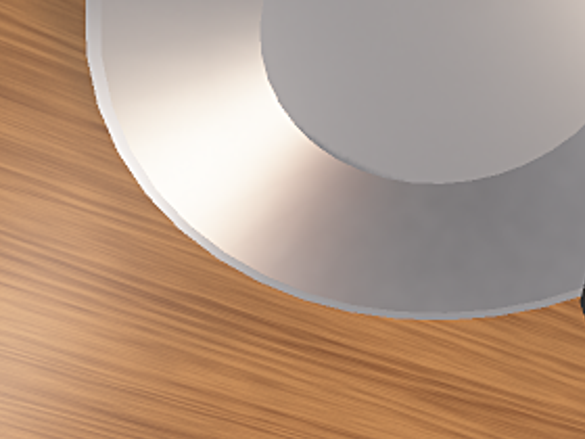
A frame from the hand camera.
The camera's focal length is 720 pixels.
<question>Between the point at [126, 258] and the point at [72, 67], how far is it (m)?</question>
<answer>0.067</answer>
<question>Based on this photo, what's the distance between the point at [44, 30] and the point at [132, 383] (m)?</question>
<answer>0.142</answer>
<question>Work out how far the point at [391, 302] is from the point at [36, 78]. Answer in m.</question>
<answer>0.106</answer>
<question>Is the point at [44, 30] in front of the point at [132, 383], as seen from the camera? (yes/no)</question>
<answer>Yes.</answer>
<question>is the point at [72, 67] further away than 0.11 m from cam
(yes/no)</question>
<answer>Yes.</answer>
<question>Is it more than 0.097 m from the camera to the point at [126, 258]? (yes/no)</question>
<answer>Yes.</answer>
